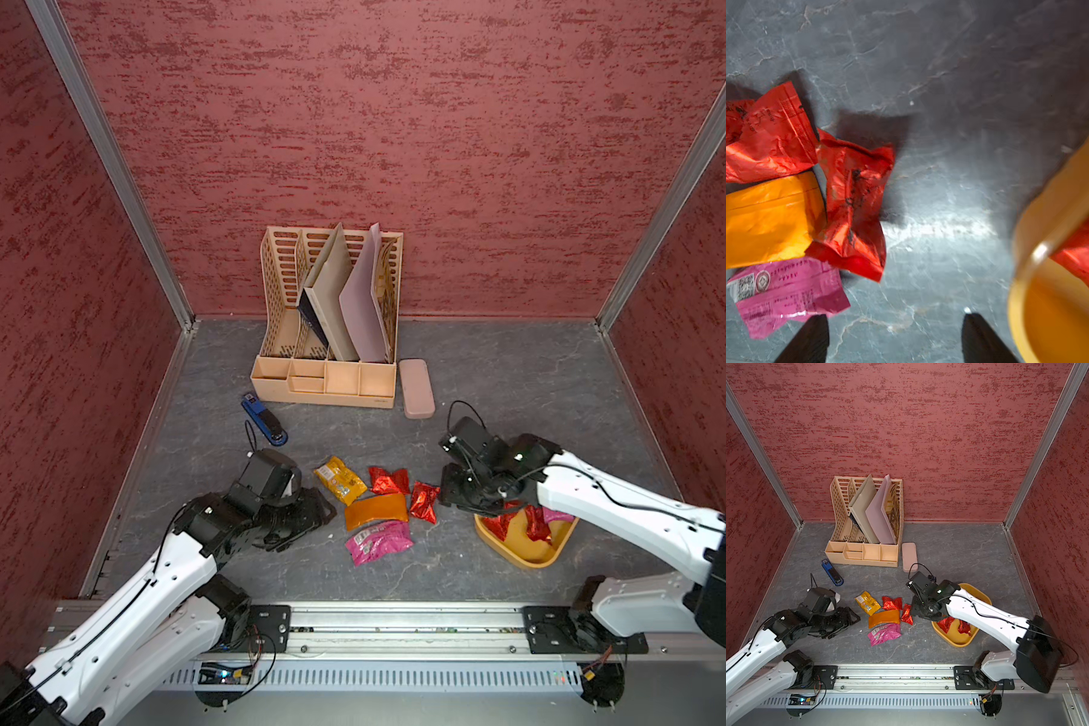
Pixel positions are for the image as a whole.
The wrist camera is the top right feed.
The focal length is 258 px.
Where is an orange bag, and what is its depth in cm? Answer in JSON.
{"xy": [763, 222], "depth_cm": 19.0}
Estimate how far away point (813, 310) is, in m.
0.190
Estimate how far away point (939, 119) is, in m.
0.166
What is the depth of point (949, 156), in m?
0.170
